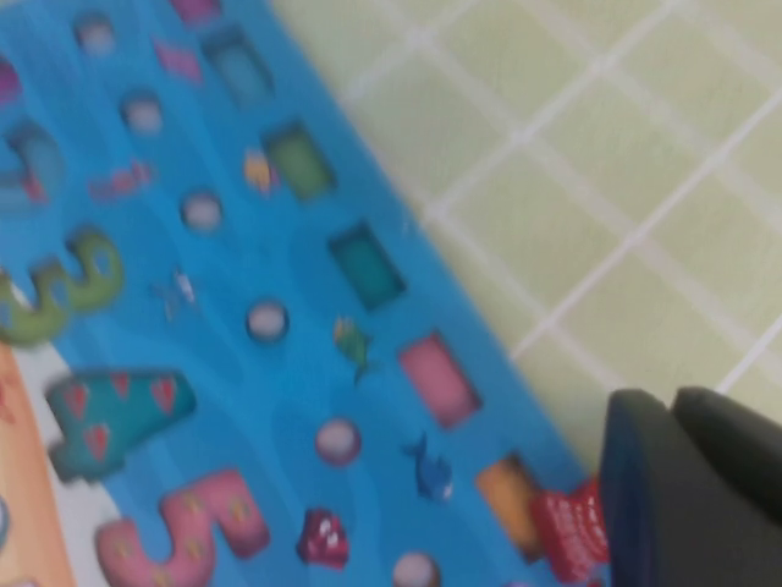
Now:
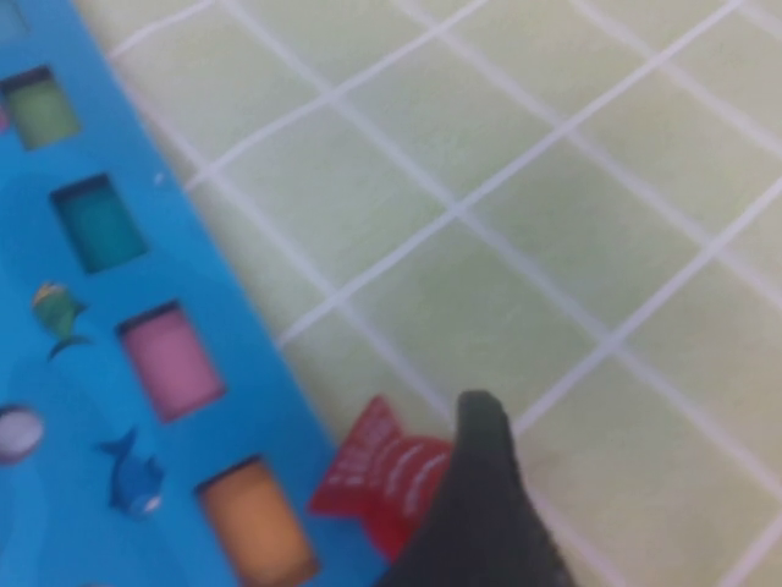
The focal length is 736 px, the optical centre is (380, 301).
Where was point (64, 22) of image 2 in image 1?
[299, 74]
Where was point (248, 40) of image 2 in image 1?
[448, 83]
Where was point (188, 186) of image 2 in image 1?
[422, 226]
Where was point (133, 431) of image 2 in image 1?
[424, 436]
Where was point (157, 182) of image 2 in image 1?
[404, 230]
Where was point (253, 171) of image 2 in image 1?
[470, 211]
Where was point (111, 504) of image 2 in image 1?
[419, 493]
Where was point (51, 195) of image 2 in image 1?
[328, 242]
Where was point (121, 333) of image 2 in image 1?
[400, 357]
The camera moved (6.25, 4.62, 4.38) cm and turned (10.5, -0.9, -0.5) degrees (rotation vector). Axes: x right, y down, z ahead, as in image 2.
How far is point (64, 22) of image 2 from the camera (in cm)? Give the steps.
Match in image 1: (299, 74)
Lens distortion: small
With the camera's turn undone = (299, 74) rotated by (-10.5, 0.9, 0.5) degrees = (315, 215)
Parallax in x = 315 - 64 = 251 px
Pixels from centre = 315 - 380 = -65 px
Depth = (focal length * move right - pixels from centre * move ahead) / parallax = (736 * 6.25 - (-65) * 4.38) / 251 = (4600 - (-284.7)) / 251 = 4884.7 / 251 = 19.5 cm
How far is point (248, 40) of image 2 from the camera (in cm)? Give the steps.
Match in image 1: (448, 83)
Lens distortion: small
With the camera's turn undone = (448, 83) rotated by (-10.5, 0.9, 0.5) degrees = (458, 224)
Parallax in x = 458 - 248 = 210 px
Pixels from centre = 458 - 380 = 78 px
Depth = (focal length * move right - pixels from centre * move ahead) / parallax = (736 * 6.25 - 78 * 4.38) / 210 = (4600 - 341.64) / 210 = 4258.36 / 210 = 20.3 cm
